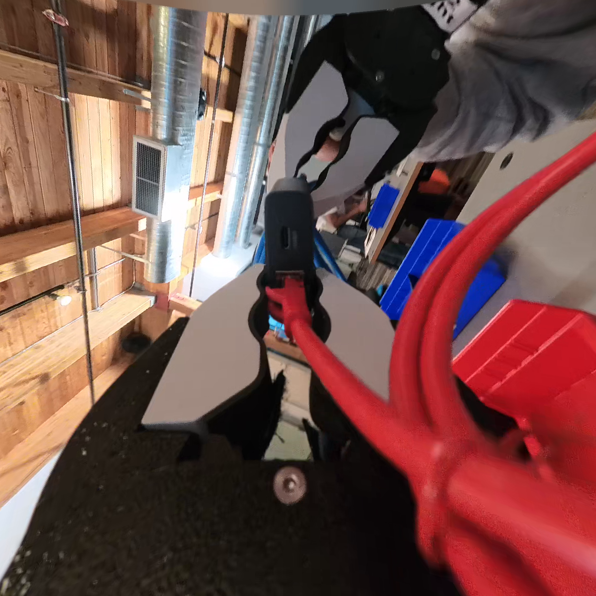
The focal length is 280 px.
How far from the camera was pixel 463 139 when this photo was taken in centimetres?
27.5

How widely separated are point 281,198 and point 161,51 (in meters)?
2.996

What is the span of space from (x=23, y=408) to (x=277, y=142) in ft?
14.160

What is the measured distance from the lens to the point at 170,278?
10.782 feet

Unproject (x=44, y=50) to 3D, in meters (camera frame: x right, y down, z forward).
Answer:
(-1.873, -1.830, 1.929)

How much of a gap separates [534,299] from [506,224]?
0.415m

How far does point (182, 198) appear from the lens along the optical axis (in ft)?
9.507

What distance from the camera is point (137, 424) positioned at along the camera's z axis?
6.2 cm

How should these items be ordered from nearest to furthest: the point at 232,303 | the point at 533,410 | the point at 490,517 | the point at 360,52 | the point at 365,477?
the point at 490,517, the point at 365,477, the point at 232,303, the point at 360,52, the point at 533,410

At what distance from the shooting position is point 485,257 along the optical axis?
0.073 metres

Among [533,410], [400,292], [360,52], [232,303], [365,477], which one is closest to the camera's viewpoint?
[365,477]

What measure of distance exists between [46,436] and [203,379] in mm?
4646

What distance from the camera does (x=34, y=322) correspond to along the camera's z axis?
8.895 ft

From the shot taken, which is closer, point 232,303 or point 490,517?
point 490,517

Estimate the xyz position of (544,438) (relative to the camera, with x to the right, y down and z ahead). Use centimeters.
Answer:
(25.8, 14.7, 31.1)

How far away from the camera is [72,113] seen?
2.282 m

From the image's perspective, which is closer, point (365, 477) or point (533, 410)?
point (365, 477)

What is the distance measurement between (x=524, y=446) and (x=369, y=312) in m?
0.355

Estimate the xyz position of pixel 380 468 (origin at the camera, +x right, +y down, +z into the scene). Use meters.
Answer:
(0.016, 0.033, 0.056)

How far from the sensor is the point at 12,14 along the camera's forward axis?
1.696 metres

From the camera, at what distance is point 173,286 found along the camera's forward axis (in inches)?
158.62

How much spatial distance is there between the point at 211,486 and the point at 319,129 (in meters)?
0.186
